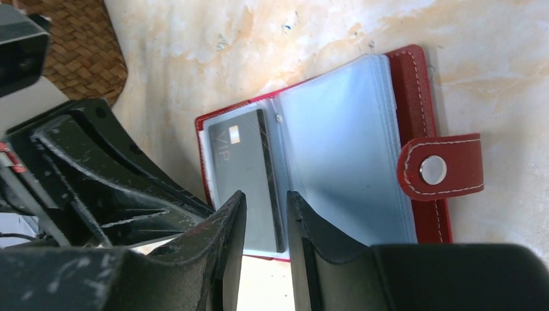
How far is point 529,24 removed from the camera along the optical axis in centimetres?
10.0

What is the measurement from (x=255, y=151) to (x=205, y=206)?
0.206ft

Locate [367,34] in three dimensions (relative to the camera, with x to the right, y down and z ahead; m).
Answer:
(0.045, -0.060, 0.135)

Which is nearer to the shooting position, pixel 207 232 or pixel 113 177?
pixel 207 232

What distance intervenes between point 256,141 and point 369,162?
69mm

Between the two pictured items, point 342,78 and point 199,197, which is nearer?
point 342,78

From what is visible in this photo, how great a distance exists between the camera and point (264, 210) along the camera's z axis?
17.0cm

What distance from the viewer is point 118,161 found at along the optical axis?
7.42 inches

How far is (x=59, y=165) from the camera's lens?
167mm

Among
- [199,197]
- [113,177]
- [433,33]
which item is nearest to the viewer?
[433,33]

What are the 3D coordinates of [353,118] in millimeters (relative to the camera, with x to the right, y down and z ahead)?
(36, -18, 129)

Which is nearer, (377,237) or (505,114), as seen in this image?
(505,114)

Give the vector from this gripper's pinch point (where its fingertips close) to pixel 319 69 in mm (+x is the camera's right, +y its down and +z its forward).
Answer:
(28, -68, 3)

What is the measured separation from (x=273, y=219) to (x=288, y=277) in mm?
42

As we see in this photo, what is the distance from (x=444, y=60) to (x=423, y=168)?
0.054 meters

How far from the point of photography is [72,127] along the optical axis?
0.167m

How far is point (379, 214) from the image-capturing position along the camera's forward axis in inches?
4.97

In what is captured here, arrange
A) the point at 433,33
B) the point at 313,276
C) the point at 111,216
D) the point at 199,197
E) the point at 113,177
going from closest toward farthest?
the point at 313,276
the point at 433,33
the point at 113,177
the point at 111,216
the point at 199,197

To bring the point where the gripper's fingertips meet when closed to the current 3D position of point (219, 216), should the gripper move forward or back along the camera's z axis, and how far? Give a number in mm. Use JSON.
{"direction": "back", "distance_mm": 44}

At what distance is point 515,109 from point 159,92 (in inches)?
9.76

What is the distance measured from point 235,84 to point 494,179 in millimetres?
153

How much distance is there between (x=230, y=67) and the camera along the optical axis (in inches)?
7.63

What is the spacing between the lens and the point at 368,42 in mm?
135

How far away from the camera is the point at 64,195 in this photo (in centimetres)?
17.3

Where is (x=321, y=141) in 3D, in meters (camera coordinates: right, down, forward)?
(0.024, -0.008, 0.142)

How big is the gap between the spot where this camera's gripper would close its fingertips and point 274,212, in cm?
2.1

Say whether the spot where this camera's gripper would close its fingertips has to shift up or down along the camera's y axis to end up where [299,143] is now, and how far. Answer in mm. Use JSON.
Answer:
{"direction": "up", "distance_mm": 28}
